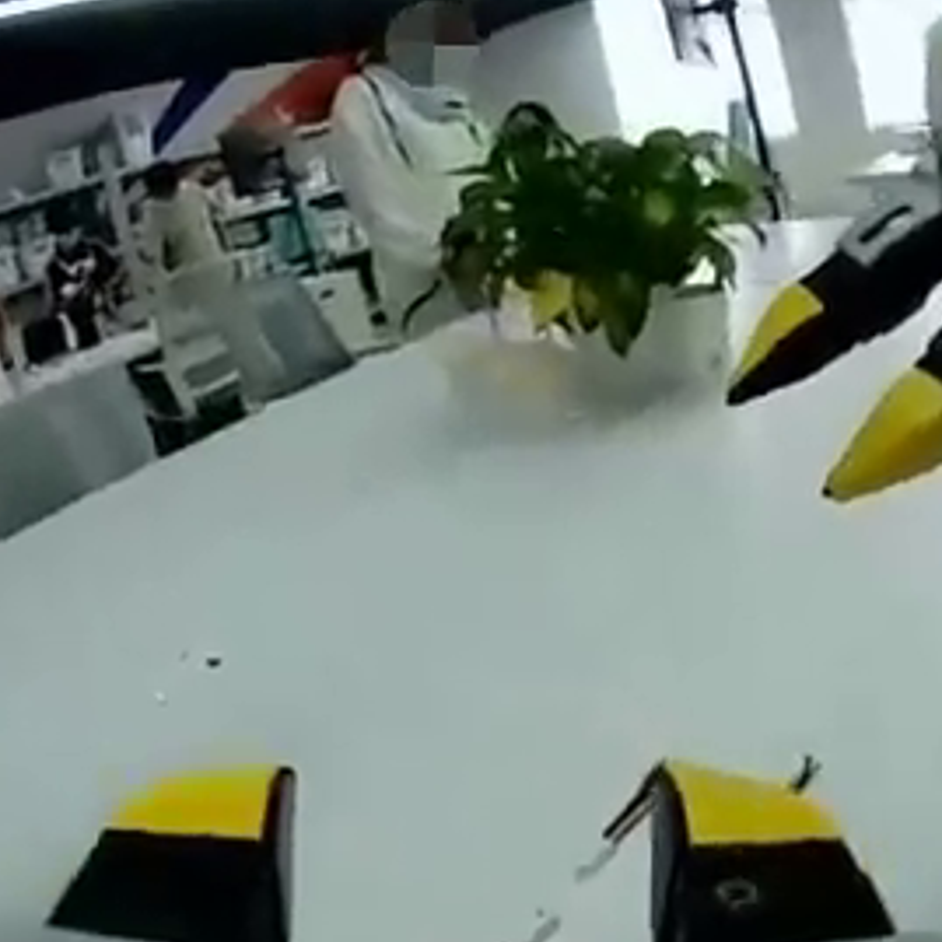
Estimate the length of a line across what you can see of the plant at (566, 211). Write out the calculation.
Real size ≈ 30.3 cm
Edges: (473, 182), (734, 265)
Size in pixels = √((734 − 473)² + (265 − 182)²) = 274 px
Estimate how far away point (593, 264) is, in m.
0.74
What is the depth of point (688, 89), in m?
4.72
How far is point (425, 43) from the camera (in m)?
1.51
